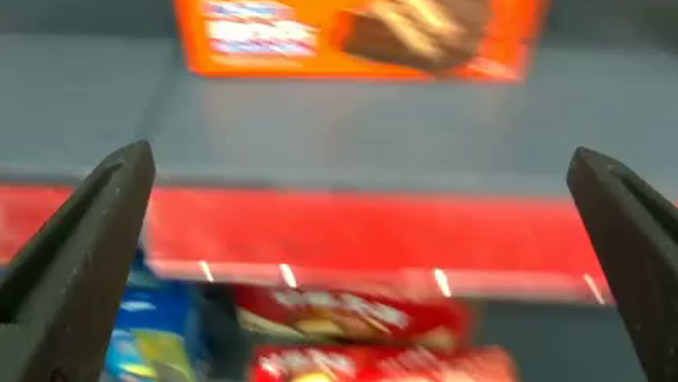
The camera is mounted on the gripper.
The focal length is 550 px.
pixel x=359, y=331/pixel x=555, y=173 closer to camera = pixel x=555, y=173
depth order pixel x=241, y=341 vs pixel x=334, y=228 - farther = pixel x=241, y=341
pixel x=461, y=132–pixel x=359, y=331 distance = 30.7 centimetres
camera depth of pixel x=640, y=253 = 9.7 centimetres
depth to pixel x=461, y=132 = 24.8 centimetres
